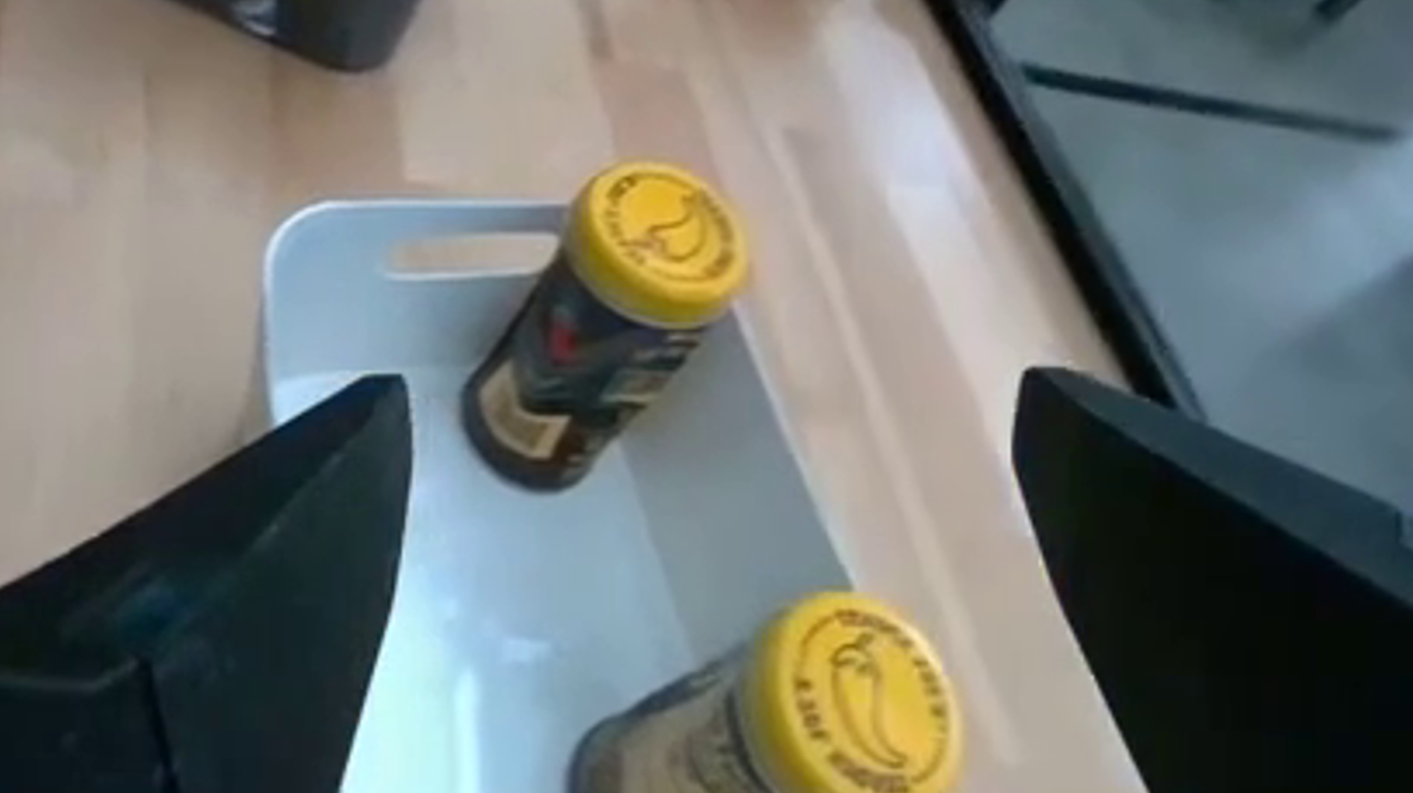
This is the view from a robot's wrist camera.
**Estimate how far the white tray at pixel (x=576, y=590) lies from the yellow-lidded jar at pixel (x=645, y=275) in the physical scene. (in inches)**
About 4.6 inches.

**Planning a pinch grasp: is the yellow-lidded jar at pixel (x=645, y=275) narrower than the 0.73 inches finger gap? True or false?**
False.

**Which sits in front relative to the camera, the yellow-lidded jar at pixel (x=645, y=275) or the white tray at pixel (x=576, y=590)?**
The yellow-lidded jar.

